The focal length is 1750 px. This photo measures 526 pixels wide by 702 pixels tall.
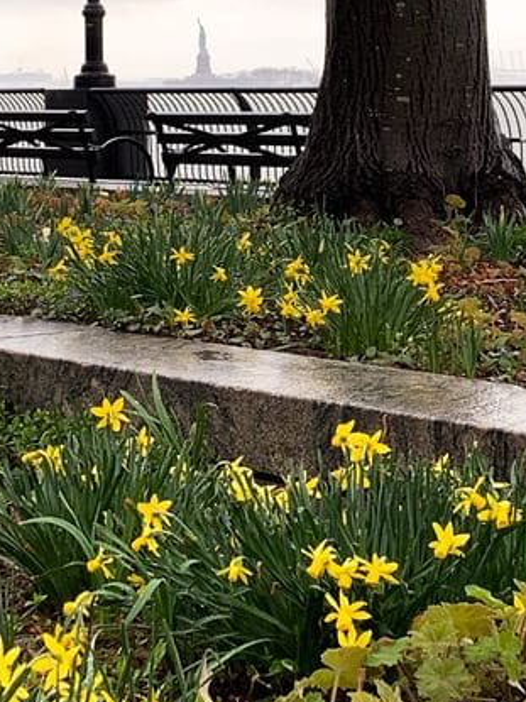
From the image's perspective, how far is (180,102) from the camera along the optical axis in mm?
19731

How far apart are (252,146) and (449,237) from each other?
17.1ft

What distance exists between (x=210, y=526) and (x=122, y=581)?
0.21 metres

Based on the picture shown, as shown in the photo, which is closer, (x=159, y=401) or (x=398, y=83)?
(x=159, y=401)

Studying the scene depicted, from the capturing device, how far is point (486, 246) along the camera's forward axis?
24.8 feet

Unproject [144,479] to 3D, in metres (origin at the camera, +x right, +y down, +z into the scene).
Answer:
(-0.23, 0.25, 3.46)

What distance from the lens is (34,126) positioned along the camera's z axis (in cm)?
2349

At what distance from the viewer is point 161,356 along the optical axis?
5431 millimetres

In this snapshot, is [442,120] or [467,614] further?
[442,120]

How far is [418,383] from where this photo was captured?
491cm

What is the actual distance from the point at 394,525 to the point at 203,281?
3240 mm

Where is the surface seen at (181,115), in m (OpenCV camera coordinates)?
(-0.64, -1.86, 13.83)

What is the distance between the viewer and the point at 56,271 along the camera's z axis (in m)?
6.77

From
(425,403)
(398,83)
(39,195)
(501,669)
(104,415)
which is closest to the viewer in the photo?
(501,669)

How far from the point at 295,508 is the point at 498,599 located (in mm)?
379

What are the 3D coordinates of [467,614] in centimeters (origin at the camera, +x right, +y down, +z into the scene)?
(31, 40, 266)

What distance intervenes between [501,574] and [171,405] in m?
2.28

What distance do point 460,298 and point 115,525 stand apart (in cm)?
337

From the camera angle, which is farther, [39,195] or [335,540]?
[39,195]

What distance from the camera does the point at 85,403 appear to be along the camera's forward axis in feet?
17.4

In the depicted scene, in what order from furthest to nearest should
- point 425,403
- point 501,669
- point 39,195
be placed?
1. point 39,195
2. point 425,403
3. point 501,669

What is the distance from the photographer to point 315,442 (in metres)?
4.74

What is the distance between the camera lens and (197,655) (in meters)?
2.99
